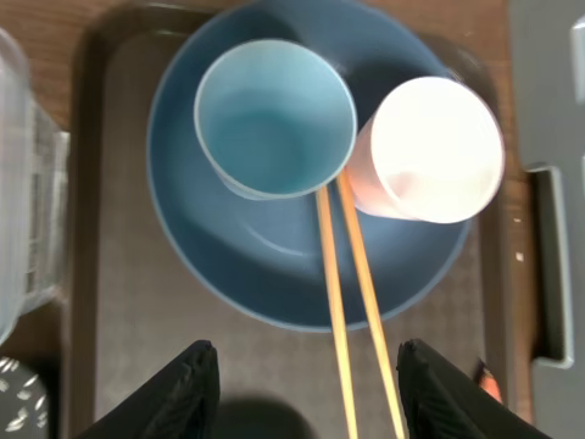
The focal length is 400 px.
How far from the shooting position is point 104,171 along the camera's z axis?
250mm

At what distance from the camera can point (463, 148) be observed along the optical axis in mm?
218

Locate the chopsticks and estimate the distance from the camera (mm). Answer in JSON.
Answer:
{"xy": [334, 293], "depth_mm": 221}

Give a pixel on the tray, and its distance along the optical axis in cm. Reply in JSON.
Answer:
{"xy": [112, 304], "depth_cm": 24.4}

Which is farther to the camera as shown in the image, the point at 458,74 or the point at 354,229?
the point at 458,74

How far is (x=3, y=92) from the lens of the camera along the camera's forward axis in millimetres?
154

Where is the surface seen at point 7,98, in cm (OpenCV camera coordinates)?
(-10.9, -4.7, 15.4)

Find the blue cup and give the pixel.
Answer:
[276, 116]

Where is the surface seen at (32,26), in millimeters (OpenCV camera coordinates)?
(-162, -120, 249)

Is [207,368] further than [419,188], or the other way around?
[419,188]

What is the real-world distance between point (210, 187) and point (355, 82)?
0.415 feet

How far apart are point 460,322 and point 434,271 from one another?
81 mm

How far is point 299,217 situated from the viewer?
0.892ft

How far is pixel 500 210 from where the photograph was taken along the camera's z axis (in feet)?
1.013

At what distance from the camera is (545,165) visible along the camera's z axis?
298mm

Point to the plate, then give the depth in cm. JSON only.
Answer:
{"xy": [241, 264], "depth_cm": 25.1}

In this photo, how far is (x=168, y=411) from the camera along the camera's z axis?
0.225ft

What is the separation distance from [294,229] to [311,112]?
0.086m

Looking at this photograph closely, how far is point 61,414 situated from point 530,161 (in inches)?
14.44

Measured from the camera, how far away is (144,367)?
0.804ft

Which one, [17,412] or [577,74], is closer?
[17,412]
